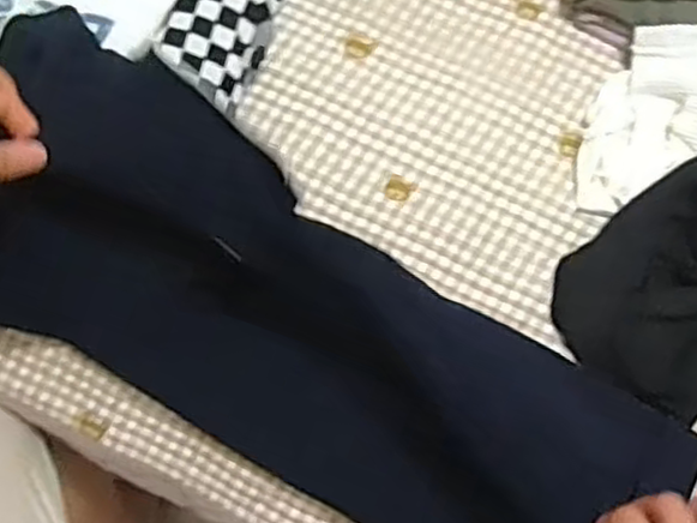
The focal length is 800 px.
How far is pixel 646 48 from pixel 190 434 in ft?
1.638

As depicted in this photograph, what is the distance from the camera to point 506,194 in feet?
2.239

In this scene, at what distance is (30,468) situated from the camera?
2.101 feet

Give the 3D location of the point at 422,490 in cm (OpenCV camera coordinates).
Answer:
(5.7, 18.0, 62.3)

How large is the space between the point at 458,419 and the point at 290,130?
27.4cm

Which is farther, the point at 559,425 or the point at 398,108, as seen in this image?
the point at 398,108

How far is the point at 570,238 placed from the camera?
67.8 centimetres

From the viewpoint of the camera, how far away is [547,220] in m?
0.681

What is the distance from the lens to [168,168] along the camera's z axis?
593 mm

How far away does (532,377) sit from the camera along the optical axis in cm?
64.3

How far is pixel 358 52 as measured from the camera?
2.316ft

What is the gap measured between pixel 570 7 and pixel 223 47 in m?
0.306

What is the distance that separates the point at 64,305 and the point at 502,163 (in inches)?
14.81

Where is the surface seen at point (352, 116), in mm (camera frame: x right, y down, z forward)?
(0, -120, 688)

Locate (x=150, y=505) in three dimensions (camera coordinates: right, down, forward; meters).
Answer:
(-0.271, 0.333, 1.049)

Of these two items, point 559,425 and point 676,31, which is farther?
point 676,31

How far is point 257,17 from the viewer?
660 millimetres

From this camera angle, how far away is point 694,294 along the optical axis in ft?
2.065

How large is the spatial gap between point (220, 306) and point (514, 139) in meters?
0.286

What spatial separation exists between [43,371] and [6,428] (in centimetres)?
6.4
